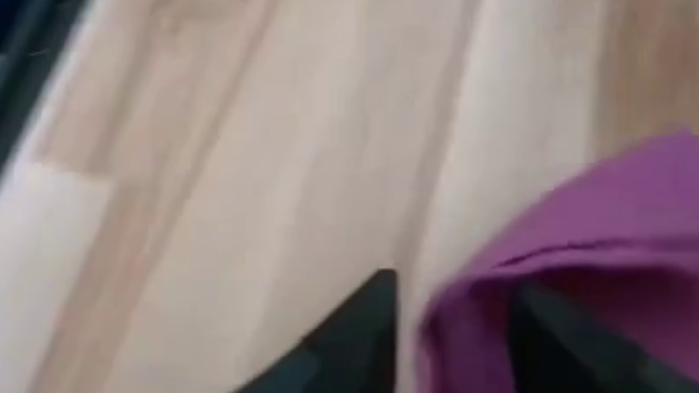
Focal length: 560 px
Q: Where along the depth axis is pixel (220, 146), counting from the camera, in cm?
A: 19.9
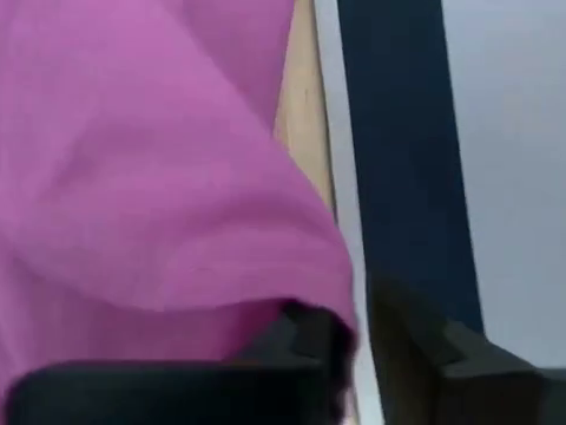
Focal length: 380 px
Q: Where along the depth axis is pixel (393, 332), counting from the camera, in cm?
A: 7.7
